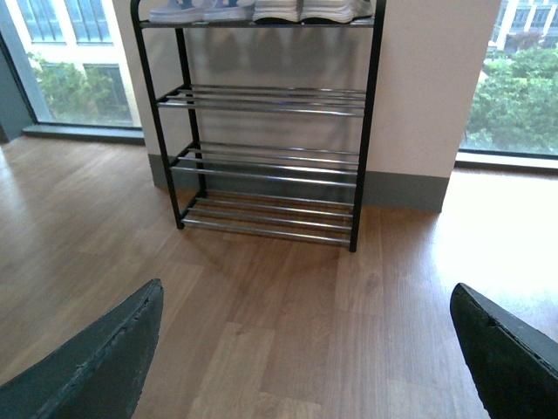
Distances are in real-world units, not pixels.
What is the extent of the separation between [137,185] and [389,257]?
89.0 cm

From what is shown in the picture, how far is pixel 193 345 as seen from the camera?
2.297 feet

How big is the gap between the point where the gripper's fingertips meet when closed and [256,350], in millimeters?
635

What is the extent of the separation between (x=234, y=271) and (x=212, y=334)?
18.6 centimetres

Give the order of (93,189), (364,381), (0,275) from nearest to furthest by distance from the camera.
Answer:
1. (364,381)
2. (0,275)
3. (93,189)

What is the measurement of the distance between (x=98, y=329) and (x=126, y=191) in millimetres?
1232

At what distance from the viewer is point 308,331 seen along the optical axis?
71.5cm

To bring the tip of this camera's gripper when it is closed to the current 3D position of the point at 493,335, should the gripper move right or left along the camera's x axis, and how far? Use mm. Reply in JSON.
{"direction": "right", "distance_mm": 42}

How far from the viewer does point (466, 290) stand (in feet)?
0.298

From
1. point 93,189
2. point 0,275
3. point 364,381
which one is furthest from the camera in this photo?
point 93,189

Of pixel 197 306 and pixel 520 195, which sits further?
pixel 520 195

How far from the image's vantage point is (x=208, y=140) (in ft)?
3.430

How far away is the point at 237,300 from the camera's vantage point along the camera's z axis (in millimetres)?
789

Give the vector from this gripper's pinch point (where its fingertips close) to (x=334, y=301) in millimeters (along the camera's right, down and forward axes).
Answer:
(115, 174, 676)

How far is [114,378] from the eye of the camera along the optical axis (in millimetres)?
74

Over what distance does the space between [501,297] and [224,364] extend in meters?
0.624

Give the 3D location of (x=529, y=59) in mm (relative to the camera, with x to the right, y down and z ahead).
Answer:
(749, -460, 1029)

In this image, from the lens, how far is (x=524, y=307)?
74.9 centimetres

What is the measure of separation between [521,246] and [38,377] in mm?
1082

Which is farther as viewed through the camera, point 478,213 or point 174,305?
point 478,213

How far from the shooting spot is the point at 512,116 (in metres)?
1.113

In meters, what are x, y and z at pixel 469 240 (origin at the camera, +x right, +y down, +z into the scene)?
(0.513, 0.072, 0.931)

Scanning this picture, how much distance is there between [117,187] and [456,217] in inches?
44.20

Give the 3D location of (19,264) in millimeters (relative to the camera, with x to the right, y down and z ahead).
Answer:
(-688, 133, 911)

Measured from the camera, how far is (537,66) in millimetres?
1033

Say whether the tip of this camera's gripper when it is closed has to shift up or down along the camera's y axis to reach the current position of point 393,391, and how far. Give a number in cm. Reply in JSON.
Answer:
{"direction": "down", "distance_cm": 28.9}
